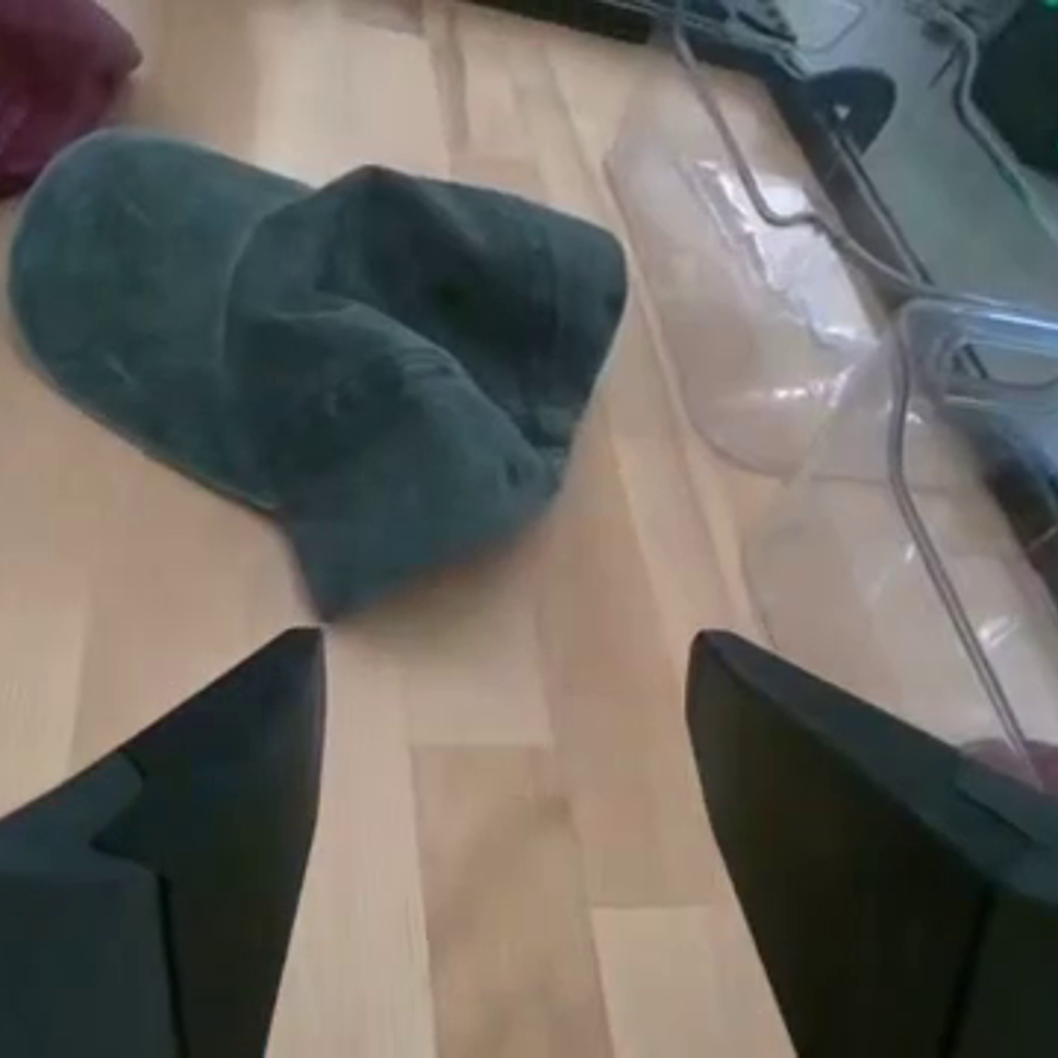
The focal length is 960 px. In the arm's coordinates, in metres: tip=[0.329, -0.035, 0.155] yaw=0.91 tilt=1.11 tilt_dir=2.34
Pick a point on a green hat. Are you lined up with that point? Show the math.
Green hat: at (324, 318)
Spot straight below the gripper: (272, 1052)
Gap right in the picture ≈ -0.016 m (measured parallel to the ground, though from here the point appears right of the landing spot)
Gap up in the picture ≈ 0.197 m
Picture right, in the arm's axes = (cos(yaw), sin(yaw)) = (cos(0.91), sin(0.91)) = (0.614, 0.790)
Picture up, in the arm's axes = (-sin(yaw), cos(yaw)) = (-0.790, 0.614)
Move = gap right * picture right + gap up * picture up = -0.016 * (0.614, 0.790) + 0.197 * (-0.790, 0.614) = (-0.165, 0.108) m
Target = tip + move = (0.329, -0.035) + (-0.165, 0.108) = (0.164, 0.073) m
Distance to move = sqrt((-0.165)^2 + 0.108^2) = 0.197 m
Lined up (within 0.02 m)? 0.197 >= 0.02, so no
